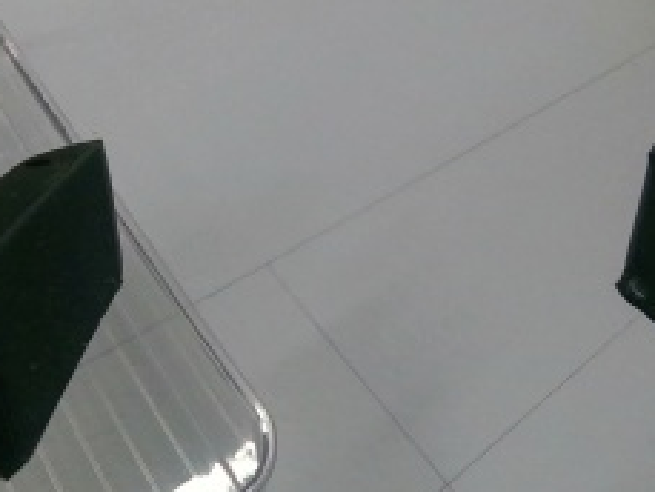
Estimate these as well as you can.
Query: Is the gap between the camera and point (501, 41) smaller than 0.52 m?
Result: yes
Query: What is the direct line distance between point (244, 215) and point (378, 153)?
Result: 0.062 m
Query: closest to cam between point (278, 390) and point (204, 153)?
Result: point (278, 390)
Query: Please tell me the depth of point (378, 153) as seen from the camera.
Result: 0.247 m
Query: Is point (361, 7) or is point (521, 427) the farther one from the camera?
Result: point (361, 7)
Query: Guess how far point (244, 215) is from the lens.
Result: 0.221 m
